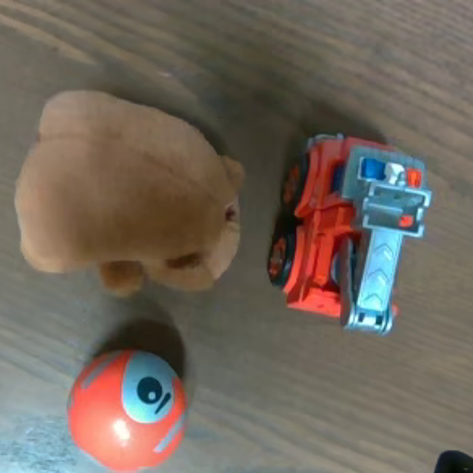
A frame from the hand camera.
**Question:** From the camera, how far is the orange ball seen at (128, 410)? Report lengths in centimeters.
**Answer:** Around 23.4cm

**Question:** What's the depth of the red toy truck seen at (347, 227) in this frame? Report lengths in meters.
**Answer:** Around 0.242m

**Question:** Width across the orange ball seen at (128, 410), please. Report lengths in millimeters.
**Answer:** Around 54mm

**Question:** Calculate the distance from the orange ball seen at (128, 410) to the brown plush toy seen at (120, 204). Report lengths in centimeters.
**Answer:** Around 9.0cm

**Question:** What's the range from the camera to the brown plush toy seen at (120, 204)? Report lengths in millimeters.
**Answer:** Around 215mm

